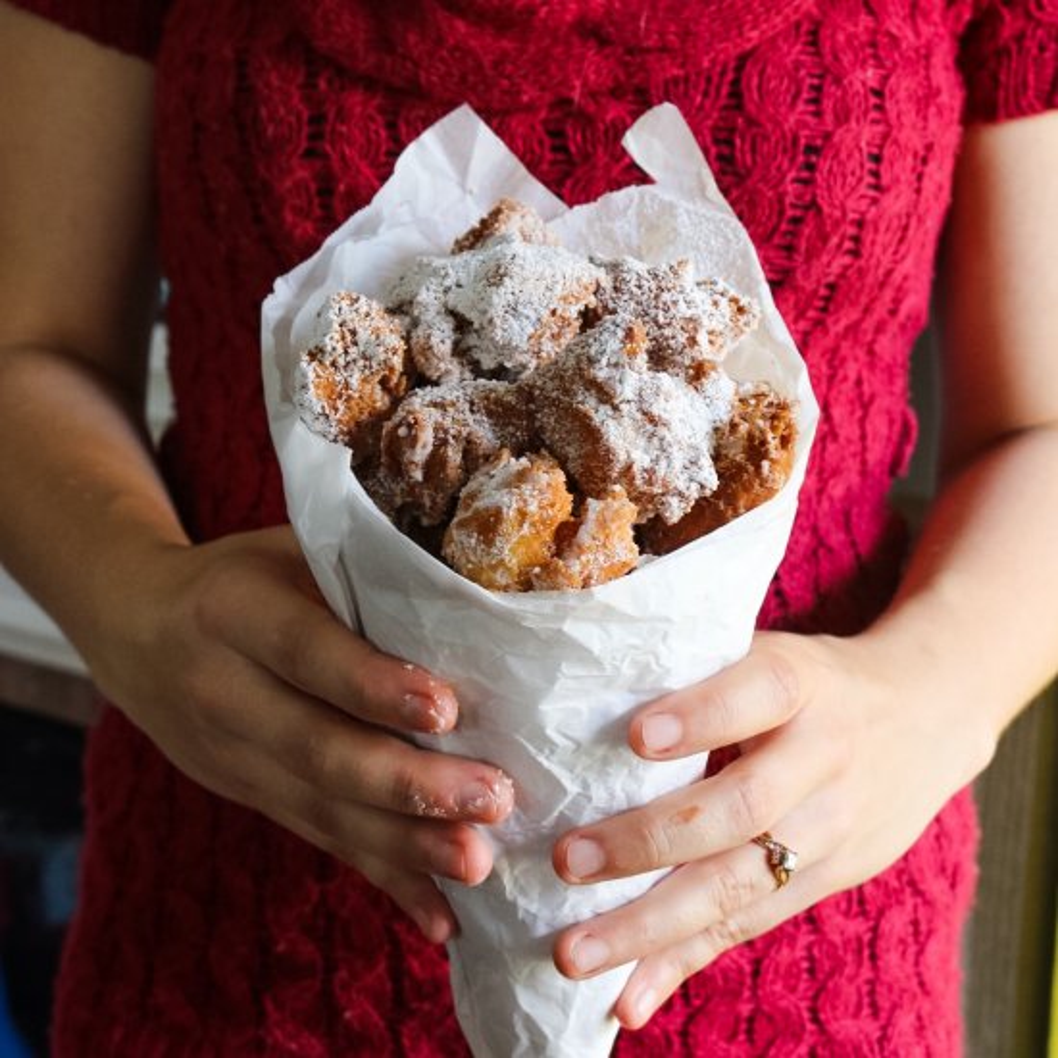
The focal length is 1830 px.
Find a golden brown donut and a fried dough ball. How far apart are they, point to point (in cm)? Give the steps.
Golden brown donut: pixel (629, 420), depth ≈ 56.4 cm
Fried dough ball: pixel (493, 308), depth ≈ 58.1 cm
Offset across the image ≈ 5.6 cm
Depth offset = 58.1 − 56.4 = 1.7 cm
Straight-line distance = √(offset across the image² + depth offset²) = √(5.6² + 1.7²) = 5.9 cm
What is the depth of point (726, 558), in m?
0.573
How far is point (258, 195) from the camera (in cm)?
76.4
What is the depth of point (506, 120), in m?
0.744
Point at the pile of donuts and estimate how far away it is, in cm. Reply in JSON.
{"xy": [545, 404], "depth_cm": 58.0}
